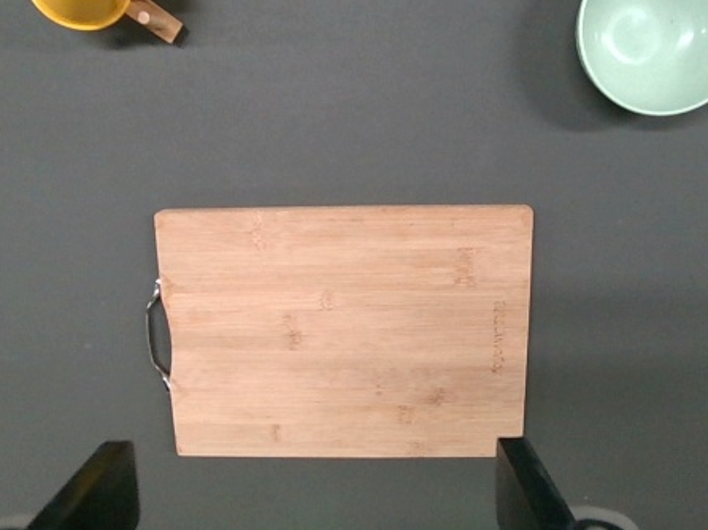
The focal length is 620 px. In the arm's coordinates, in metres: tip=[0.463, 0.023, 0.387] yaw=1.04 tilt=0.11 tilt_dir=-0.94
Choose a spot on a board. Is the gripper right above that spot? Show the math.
Board: at (343, 329)
Spot straight below the gripper: (364, 235)
Gap right in the image ≈ -0.020 m
Gap up in the image ≈ -0.086 m
Image right, in the arm's axes = (cos(yaw), sin(yaw)) = (cos(1.04), sin(1.04)) = (0.506, 0.862)
Image up, in the arm's axes = (-sin(yaw), cos(yaw)) = (-0.862, 0.506)
Move = gap right · image right + gap up · image up = -0.020 · (0.506, 0.862) + (-0.086) · (-0.862, 0.506) = (0.064, -0.061) m
New position = tip + move = (0.463, 0.023) + (0.064, -0.061) = (0.527, -0.038) m
Length of the move = √(0.064² + (-0.061)²) = 0.088 m
Lined up (within 0.02 m)? 0.088 ≥ 0.02, so no
